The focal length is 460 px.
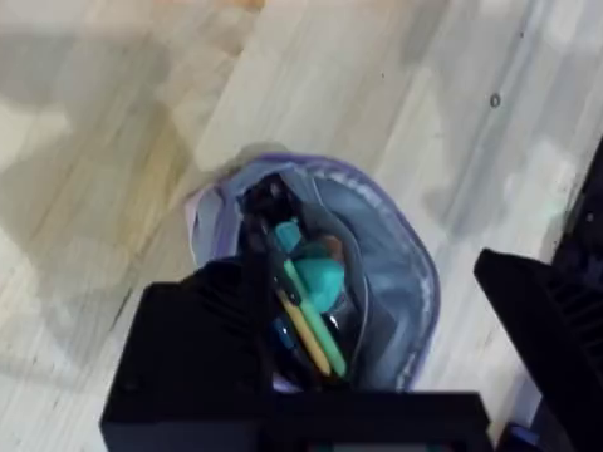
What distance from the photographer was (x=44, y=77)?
25.5 centimetres

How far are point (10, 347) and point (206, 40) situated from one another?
0.741ft

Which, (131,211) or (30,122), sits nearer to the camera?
(30,122)

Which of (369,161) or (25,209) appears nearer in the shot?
(25,209)

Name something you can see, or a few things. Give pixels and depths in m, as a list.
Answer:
- open bag (393, 256): 0.281 m

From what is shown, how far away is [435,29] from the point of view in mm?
385

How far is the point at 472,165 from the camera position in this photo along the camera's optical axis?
16.63 inches

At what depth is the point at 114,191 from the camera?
27.9cm

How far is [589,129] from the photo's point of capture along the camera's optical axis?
494mm

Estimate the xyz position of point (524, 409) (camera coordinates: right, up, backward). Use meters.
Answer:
(0.234, -0.194, -0.497)

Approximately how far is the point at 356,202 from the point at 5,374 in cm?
23.3

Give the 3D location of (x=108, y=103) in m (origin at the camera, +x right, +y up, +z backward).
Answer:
(-0.118, 0.075, -0.272)

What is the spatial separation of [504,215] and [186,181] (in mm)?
307

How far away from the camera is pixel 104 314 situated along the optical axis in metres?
0.28

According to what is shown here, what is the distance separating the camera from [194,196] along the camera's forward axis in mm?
297

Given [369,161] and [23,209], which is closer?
[23,209]

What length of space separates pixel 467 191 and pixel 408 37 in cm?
14.4

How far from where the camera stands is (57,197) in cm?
26.4
